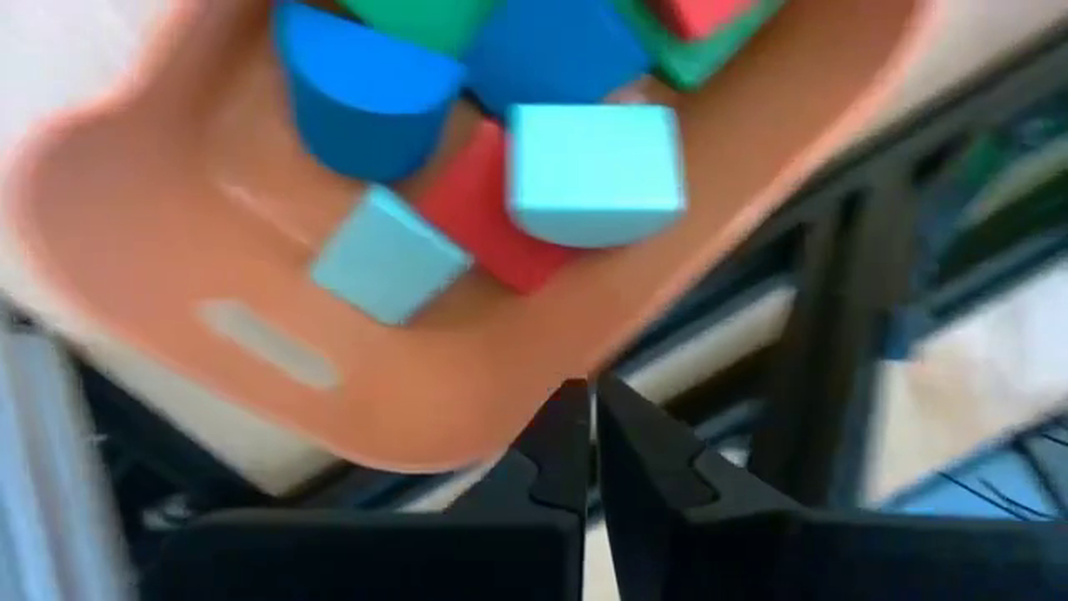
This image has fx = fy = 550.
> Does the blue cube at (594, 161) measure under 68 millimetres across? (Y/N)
Y
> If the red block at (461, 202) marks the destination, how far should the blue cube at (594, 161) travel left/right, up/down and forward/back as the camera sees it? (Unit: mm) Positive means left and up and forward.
[31, -7, 14]
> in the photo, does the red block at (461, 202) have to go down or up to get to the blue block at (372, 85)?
up
